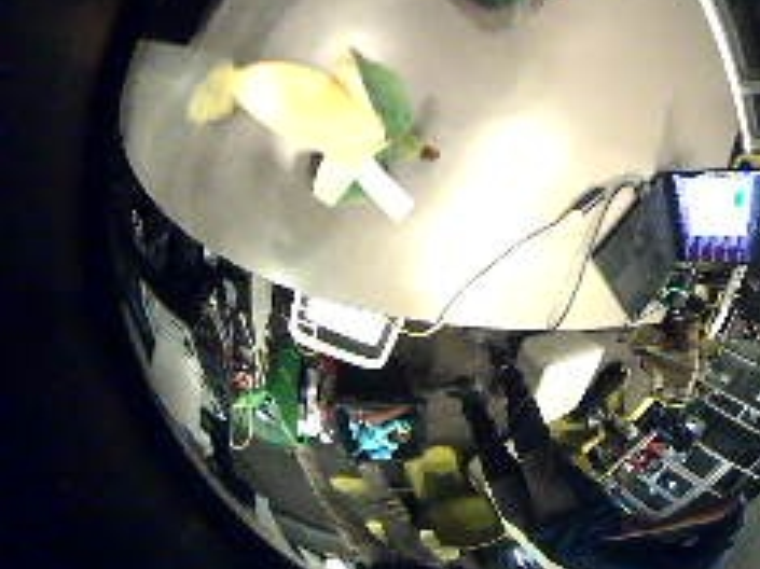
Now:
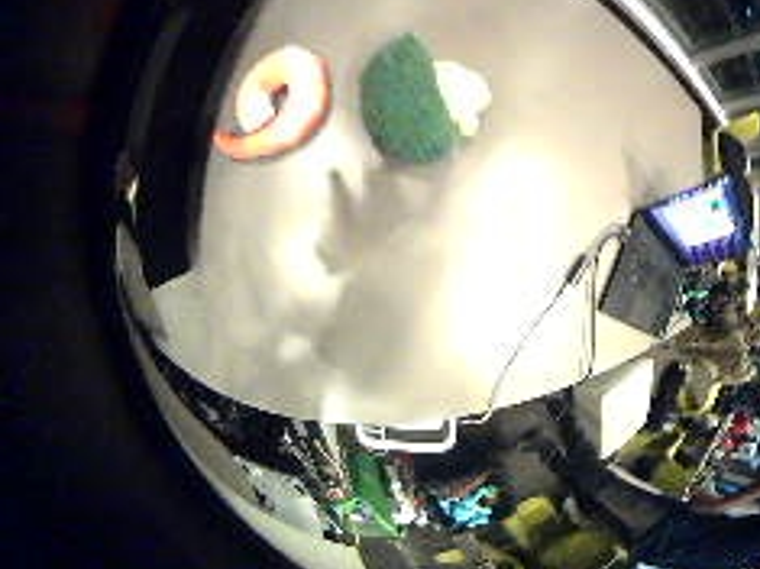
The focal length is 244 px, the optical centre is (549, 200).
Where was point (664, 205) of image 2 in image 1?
[689, 177]
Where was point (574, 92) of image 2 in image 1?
[643, 31]
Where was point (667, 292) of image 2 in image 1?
[657, 274]
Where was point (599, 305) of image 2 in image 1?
[594, 252]
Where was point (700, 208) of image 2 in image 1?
[723, 193]
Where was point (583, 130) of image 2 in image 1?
[640, 69]
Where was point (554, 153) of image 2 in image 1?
[609, 73]
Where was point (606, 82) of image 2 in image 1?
[672, 41]
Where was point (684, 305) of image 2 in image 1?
[664, 297]
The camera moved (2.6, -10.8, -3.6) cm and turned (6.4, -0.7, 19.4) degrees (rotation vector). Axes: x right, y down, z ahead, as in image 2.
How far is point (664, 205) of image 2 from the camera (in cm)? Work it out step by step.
Same point in image 1: (689, 177)
Lens distortion: too large to triangulate
Depth ≈ 52.4 cm
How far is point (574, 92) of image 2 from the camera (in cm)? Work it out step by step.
Same point in image 1: (643, 31)
Lens distortion: too large to triangulate
Depth ≈ 47.0 cm
